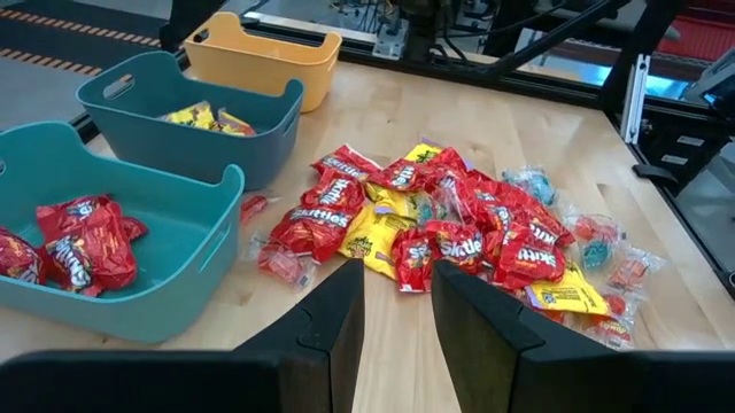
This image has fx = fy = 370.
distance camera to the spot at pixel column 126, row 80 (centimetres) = 41.8
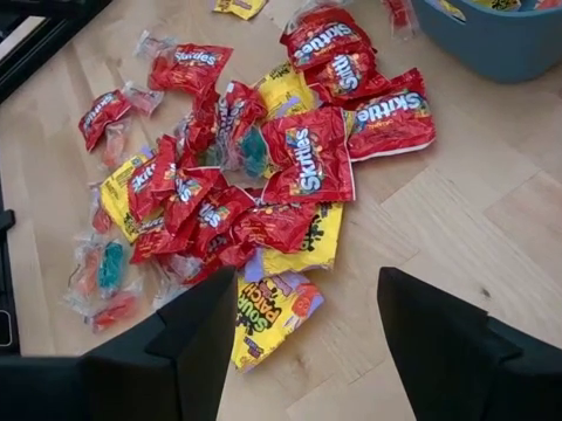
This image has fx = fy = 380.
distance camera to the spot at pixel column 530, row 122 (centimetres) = 26.7
